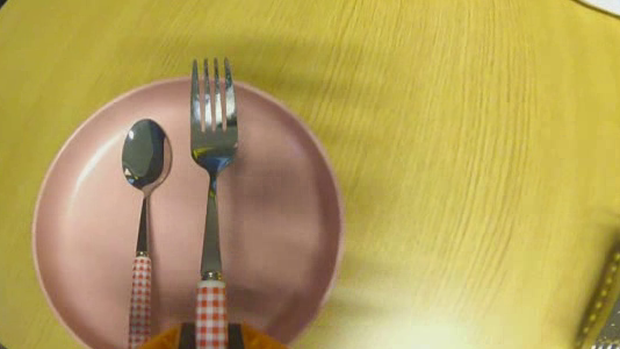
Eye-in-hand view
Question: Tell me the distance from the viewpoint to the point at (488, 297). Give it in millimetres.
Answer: The camera is 213 millimeters from the point at (488, 297).

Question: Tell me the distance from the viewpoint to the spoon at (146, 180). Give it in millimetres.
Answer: The camera is 242 millimeters from the spoon at (146, 180).

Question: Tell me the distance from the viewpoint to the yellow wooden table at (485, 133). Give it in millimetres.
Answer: The camera is 255 millimeters from the yellow wooden table at (485, 133).

